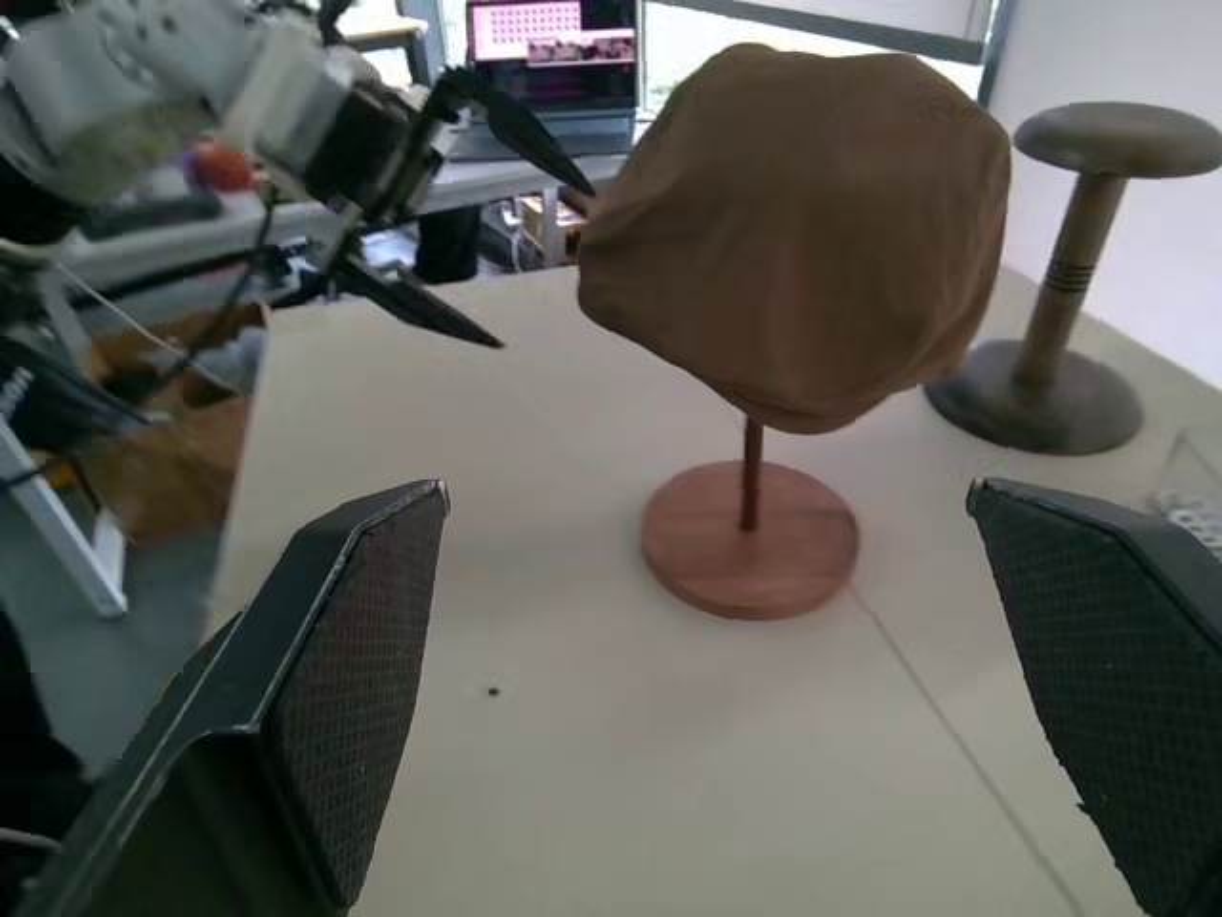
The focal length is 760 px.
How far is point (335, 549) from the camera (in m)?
0.073
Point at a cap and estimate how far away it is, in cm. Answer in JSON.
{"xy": [802, 228], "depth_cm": 33.1}
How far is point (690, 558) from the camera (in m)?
0.467
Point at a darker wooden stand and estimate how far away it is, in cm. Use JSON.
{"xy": [1072, 268], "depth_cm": 55.1}
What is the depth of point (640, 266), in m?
0.345
